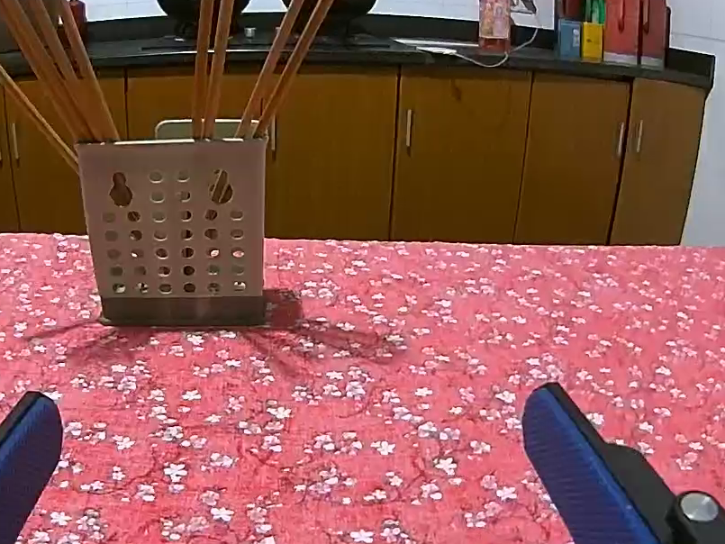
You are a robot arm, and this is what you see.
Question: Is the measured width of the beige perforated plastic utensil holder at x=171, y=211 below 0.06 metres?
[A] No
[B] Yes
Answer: [A] No

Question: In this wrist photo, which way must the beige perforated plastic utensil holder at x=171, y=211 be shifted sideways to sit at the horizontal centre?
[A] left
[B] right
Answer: [B] right

